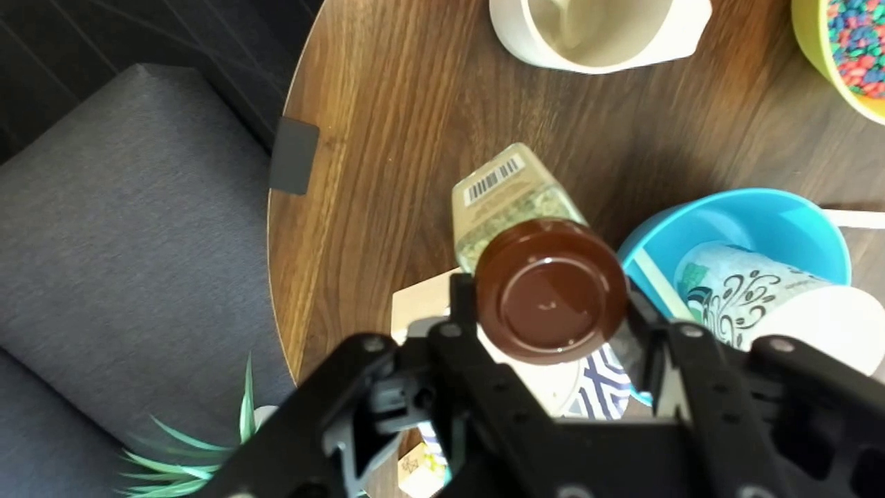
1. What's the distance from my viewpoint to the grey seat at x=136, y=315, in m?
I'd estimate 1.049 m.
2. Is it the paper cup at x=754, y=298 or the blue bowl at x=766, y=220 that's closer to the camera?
Pretty sure it's the paper cup.
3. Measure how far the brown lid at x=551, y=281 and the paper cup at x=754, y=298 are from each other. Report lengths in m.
0.234 m or so.
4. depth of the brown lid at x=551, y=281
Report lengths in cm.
It's 14.5 cm away.
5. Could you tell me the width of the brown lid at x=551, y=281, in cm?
The brown lid at x=551, y=281: about 4.4 cm.
